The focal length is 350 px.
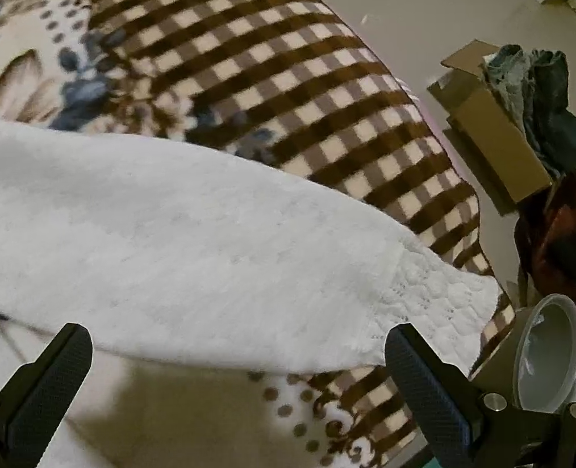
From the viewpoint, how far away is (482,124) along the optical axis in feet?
2.359

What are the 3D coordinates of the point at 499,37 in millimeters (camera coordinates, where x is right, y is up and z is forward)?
(724, 621, 864)

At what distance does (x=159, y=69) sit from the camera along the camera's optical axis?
0.729 ft

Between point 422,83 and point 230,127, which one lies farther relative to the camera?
point 422,83

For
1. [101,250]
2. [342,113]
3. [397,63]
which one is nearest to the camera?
[101,250]

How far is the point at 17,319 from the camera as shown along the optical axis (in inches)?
6.67

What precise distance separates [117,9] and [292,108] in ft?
0.562

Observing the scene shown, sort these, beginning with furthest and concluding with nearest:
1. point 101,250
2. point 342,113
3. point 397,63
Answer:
point 397,63 → point 342,113 → point 101,250

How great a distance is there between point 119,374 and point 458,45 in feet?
3.464

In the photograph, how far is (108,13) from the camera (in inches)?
8.63

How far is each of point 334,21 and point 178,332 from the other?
0.276 metres

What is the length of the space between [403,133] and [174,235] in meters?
0.185

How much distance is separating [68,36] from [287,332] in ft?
0.922

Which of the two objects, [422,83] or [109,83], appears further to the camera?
[422,83]

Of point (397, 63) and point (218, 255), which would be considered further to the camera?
point (397, 63)

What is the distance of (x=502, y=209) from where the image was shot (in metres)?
0.817

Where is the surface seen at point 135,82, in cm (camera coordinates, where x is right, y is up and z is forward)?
(-10.7, 10.9, 21.7)

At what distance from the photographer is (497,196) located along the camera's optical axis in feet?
2.692

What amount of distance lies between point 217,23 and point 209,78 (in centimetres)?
5.6

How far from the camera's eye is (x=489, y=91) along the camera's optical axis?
656 millimetres

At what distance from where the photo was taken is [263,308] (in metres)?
0.200

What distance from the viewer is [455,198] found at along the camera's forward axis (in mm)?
260

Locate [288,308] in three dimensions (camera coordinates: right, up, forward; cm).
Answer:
(0.1, -4.4, 20.4)
